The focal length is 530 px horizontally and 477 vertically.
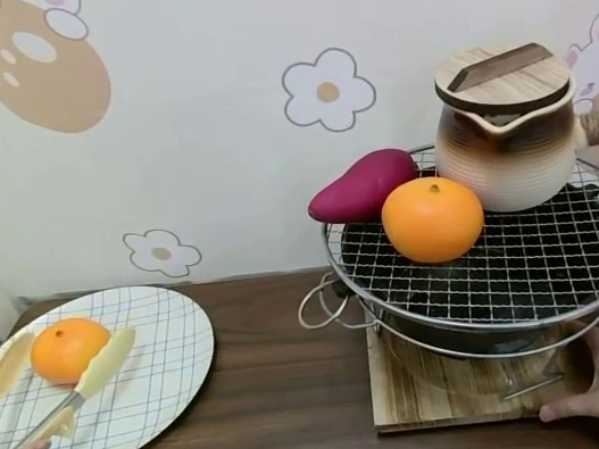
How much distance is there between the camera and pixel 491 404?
43.3 cm

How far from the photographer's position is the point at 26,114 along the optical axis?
53.6 cm

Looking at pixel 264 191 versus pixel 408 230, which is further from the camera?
pixel 264 191

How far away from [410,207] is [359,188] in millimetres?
57

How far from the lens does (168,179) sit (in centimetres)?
63.8

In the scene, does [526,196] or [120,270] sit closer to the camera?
[526,196]

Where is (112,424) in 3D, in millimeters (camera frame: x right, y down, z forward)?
(-178, 214, 528)

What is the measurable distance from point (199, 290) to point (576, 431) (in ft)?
1.48

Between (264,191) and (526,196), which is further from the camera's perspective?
(264,191)

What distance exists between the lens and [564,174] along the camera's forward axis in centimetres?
39.9

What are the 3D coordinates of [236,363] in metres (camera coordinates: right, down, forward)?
(-0.066, 0.164, 0.567)

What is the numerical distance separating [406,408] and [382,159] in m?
0.24

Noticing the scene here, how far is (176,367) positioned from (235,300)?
4.26 inches

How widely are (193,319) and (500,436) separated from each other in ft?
1.18

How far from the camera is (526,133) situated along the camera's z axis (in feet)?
1.25

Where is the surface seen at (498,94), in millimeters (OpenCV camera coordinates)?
(139, -102, 362)

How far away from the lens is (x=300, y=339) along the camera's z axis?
575 mm

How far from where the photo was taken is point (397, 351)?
1.654 ft

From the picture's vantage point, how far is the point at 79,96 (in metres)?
0.51

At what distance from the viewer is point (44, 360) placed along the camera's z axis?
0.54m

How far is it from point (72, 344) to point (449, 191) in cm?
40.6
